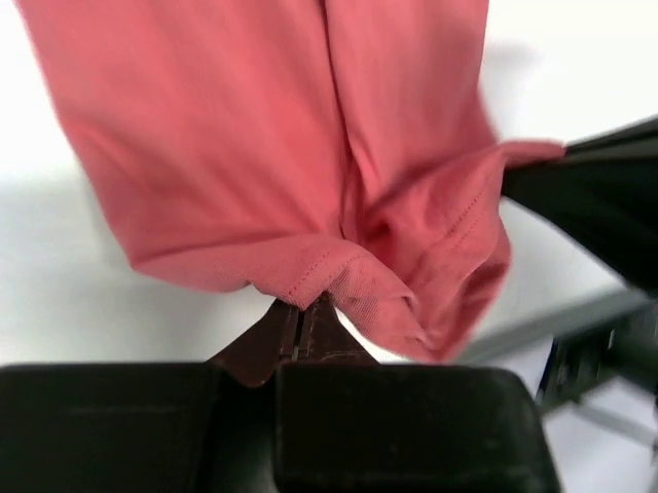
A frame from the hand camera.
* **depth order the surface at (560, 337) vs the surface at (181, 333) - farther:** the surface at (560, 337)
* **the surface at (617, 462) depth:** 0.59 metres
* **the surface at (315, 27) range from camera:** 0.19 metres
